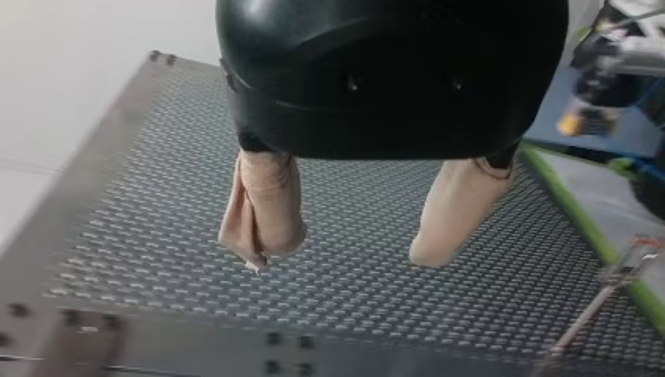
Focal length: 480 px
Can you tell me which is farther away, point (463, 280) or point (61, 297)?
point (463, 280)
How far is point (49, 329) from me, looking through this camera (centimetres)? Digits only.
38.4
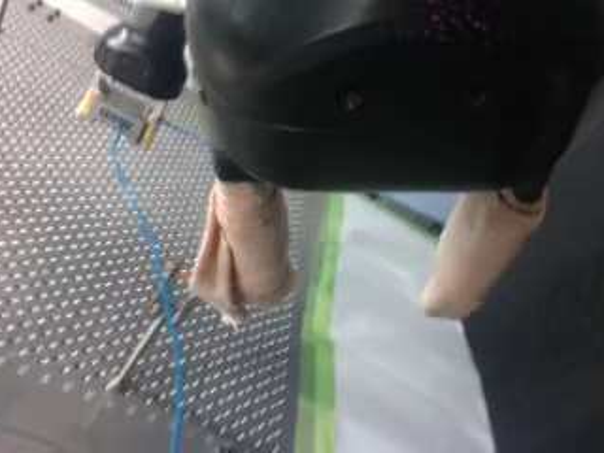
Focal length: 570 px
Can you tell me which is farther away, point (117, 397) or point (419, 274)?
point (419, 274)
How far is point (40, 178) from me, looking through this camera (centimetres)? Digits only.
69.5
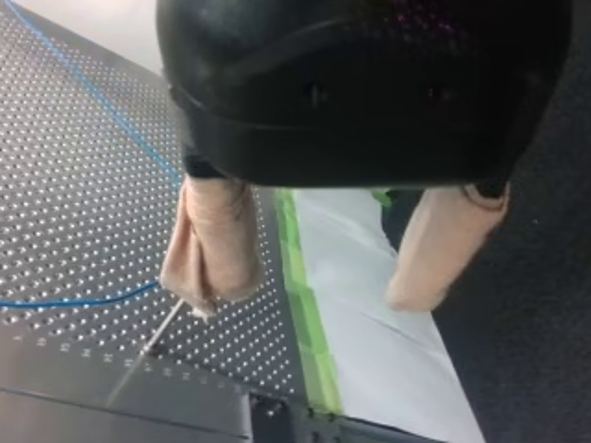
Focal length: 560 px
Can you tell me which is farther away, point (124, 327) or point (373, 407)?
point (373, 407)
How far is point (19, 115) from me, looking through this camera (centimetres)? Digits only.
72.6
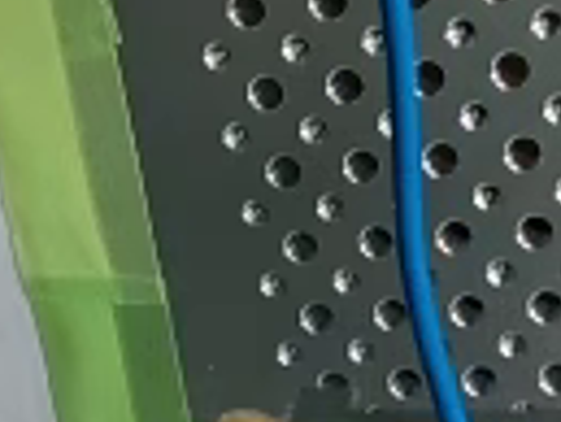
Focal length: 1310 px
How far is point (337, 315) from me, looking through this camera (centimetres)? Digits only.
33.4
